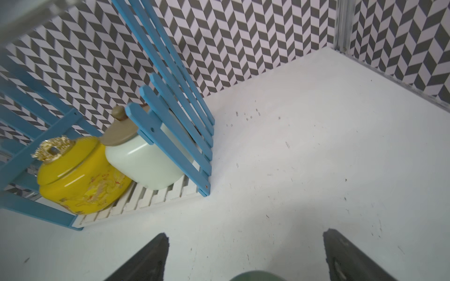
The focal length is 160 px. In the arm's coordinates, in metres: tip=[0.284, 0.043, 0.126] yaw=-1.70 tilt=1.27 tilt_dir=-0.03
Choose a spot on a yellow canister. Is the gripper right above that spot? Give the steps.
Yellow canister: at (80, 174)
Spot straight below the gripper: (273, 273)
Gap right in the picture ≈ -0.275 m
Gap up in the picture ≈ 0.117 m
Picture right, in the arm's axes = (cos(yaw), sin(yaw)) = (cos(-1.70), sin(-1.70)) = (-0.129, -0.992)
Picture up, in the arm's axes = (-sin(yaw), cos(yaw)) = (0.992, -0.129)
Move = gap right * picture right + gap up * picture up = -0.275 * (-0.129, -0.992) + 0.117 * (0.992, -0.129) = (0.152, 0.258) m
New position = tip + move = (0.284, 0.043) + (0.152, 0.258) = (0.436, 0.301) m
Distance to move = sqrt(0.152^2 + 0.258^2) = 0.299 m
Lined up (within 0.02 m)? 0.299 >= 0.02, so no
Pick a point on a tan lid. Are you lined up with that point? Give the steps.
Tan lid: at (123, 131)
Spot straight below the gripper: (273, 273)
Gap right in the picture ≈ -0.179 m
Gap up in the picture ≈ 0.148 m
Picture right, in the arm's axes = (cos(yaw), sin(yaw)) = (cos(-1.70), sin(-1.70)) = (-0.129, -0.992)
Picture up, in the arm's axes = (-sin(yaw), cos(yaw)) = (0.992, -0.129)
Move = gap right * picture right + gap up * picture up = -0.179 * (-0.129, -0.992) + 0.148 * (0.992, -0.129) = (0.170, 0.158) m
New position = tip + move = (0.284, 0.043) + (0.170, 0.158) = (0.454, 0.201) m
Distance to move = sqrt(0.170^2 + 0.158^2) = 0.232 m
Lined up (within 0.02 m)? 0.232 >= 0.02, so no
